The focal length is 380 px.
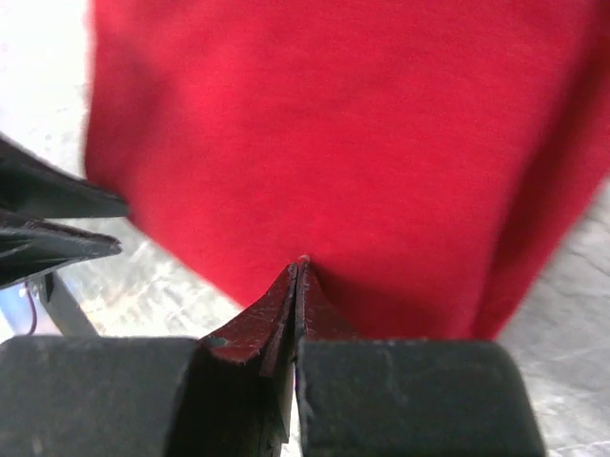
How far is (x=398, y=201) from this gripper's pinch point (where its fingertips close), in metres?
0.049

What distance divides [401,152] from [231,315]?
0.177m

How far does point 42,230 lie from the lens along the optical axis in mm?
186

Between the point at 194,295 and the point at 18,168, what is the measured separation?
143 mm

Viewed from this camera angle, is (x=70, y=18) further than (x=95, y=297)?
No

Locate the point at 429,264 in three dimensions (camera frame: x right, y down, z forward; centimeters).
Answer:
(4.6, 1.5, 14.9)

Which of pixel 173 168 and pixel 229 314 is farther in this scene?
pixel 229 314

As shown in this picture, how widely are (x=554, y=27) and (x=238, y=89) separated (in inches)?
4.91

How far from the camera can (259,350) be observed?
6.8cm

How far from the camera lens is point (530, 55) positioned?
0.111m

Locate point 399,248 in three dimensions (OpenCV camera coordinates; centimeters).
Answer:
(3.5, 0.9, 15.3)

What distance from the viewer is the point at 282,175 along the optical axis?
17.5 centimetres

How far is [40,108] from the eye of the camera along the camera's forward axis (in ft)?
1.282

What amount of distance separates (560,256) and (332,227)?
8.6 cm

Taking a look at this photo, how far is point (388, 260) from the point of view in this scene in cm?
15.6

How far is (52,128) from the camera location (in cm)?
38.4

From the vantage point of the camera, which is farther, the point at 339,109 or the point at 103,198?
the point at 103,198

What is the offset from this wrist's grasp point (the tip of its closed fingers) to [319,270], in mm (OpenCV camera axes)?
(9, 2, 22)

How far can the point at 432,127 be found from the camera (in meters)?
0.134

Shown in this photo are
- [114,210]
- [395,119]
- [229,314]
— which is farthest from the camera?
[229,314]

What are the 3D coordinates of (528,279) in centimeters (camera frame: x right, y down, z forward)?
(7.6, 1.9, 13.0)

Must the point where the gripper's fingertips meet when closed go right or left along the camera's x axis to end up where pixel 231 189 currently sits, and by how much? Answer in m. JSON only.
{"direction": "left", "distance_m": 0.036}

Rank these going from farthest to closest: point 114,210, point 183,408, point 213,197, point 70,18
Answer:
1. point 70,18
2. point 114,210
3. point 213,197
4. point 183,408

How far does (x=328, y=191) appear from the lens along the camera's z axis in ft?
0.540

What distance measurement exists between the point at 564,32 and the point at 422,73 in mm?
41

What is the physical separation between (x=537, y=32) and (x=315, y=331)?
10.6 centimetres

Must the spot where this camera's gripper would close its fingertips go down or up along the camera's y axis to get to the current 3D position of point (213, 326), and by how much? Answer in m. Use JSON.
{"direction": "down", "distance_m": 0.057}
